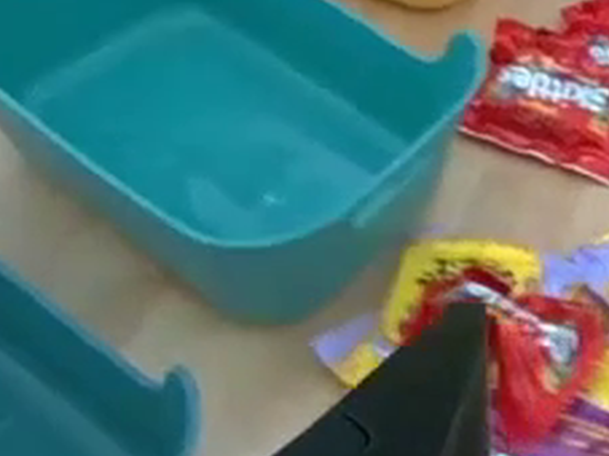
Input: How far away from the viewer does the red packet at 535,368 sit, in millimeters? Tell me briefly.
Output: 297 millimetres or so.
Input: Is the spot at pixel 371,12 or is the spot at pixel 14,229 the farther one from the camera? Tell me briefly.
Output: The more distant is the spot at pixel 371,12.
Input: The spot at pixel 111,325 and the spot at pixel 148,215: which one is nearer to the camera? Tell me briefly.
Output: Closer: the spot at pixel 148,215
